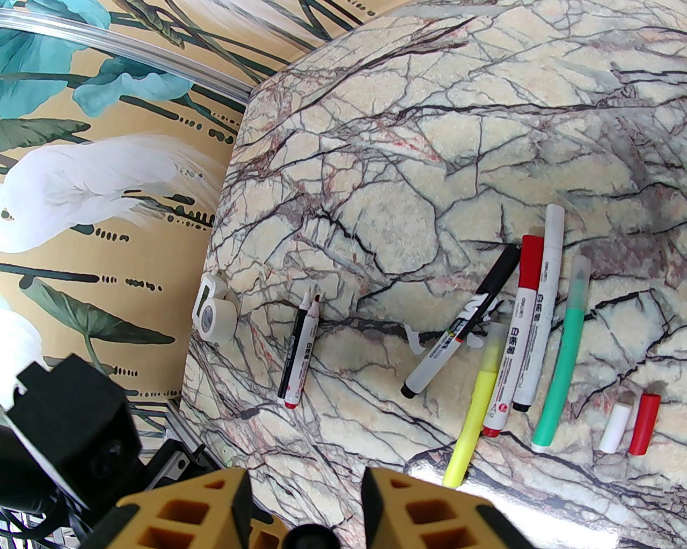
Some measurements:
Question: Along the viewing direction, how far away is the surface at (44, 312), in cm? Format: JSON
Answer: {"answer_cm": 55.1}

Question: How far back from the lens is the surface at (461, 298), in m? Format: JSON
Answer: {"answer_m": 0.266}

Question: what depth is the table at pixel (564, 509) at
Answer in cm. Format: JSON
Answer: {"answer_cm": 15.3}

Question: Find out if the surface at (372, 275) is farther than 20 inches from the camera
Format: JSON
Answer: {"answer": false}

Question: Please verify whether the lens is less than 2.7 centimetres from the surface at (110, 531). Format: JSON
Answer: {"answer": false}

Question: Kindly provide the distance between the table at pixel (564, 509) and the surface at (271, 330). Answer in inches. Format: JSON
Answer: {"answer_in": 15.4}

